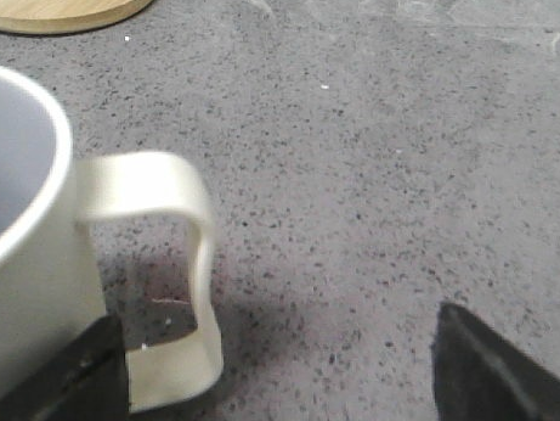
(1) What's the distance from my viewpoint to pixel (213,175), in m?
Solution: 0.250
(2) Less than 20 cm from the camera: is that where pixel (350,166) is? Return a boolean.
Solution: False
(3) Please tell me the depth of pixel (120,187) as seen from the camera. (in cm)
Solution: 11.8
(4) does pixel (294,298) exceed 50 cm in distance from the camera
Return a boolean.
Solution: False
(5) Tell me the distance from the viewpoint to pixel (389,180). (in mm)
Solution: 251
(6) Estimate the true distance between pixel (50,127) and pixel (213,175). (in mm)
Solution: 135
